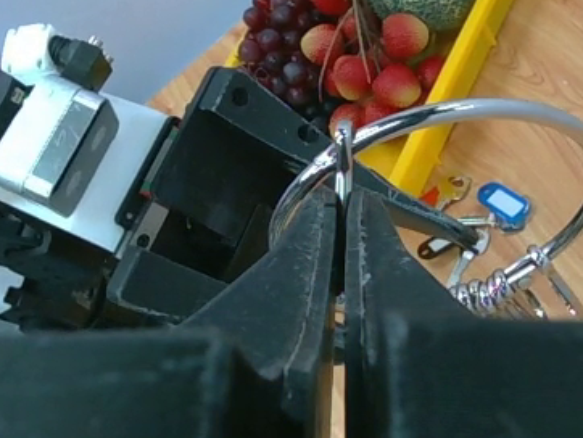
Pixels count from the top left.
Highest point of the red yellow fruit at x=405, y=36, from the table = 3.4 in
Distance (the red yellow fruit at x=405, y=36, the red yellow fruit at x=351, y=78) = 2.2 in
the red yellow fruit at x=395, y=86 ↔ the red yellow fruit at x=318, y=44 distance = 3.2 in
